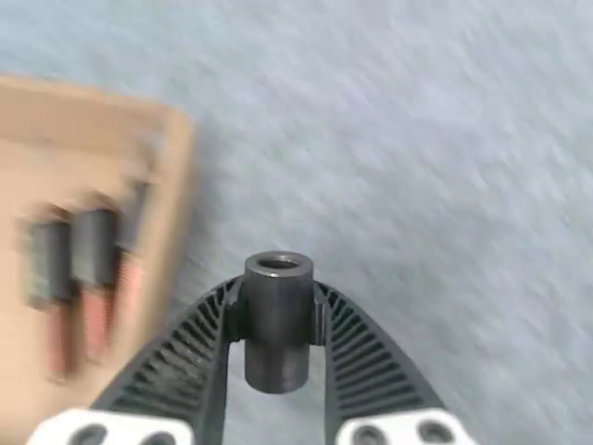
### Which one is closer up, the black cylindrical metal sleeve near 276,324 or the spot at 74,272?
The black cylindrical metal sleeve near 276,324

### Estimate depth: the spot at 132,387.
0.083 meters

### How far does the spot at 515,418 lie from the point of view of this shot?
0.201 meters

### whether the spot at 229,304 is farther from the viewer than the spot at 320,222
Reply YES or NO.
NO

